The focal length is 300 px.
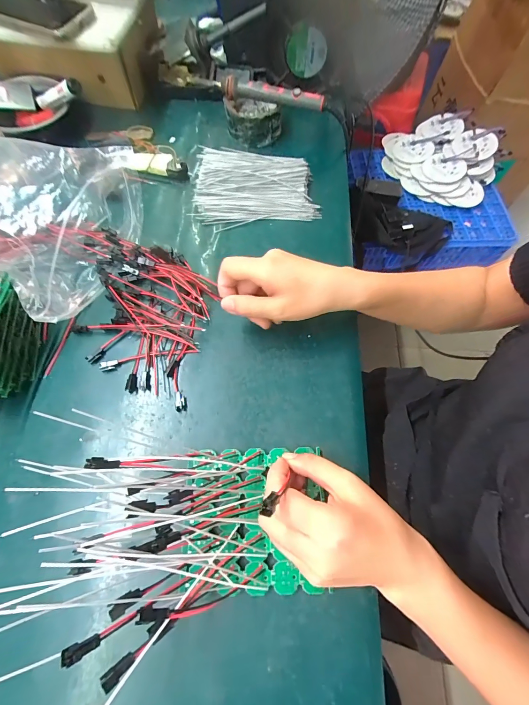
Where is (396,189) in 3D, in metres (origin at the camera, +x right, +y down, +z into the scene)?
(0.387, -0.477, 0.888)

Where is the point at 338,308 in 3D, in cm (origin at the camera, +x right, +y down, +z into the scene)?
(7.0, -4.1, 28.8)

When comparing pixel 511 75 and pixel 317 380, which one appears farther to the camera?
pixel 511 75

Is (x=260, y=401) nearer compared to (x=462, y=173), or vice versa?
(x=260, y=401)

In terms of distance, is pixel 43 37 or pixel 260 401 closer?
pixel 260 401

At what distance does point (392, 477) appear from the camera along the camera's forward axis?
0.357m

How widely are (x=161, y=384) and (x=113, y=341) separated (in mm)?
74

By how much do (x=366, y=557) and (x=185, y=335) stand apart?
0.248 m

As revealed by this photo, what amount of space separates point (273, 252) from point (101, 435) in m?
0.238

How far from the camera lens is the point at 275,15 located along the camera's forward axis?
1.373 ft

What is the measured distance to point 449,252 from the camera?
0.865 m

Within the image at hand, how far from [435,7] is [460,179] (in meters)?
0.435

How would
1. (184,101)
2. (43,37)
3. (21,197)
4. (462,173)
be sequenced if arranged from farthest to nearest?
(462,173) > (184,101) > (43,37) > (21,197)

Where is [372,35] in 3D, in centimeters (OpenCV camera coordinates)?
(27.1, -79.7, 76.5)

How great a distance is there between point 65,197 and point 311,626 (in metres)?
0.423

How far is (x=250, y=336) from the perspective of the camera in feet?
1.105

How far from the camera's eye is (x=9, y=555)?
0.814 ft

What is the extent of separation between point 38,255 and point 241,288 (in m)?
0.261

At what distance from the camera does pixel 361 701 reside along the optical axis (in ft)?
0.703

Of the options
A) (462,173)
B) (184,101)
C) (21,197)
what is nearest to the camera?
(21,197)

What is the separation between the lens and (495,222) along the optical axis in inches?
34.33

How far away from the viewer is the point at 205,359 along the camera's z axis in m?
0.324

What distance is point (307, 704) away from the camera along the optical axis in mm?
213
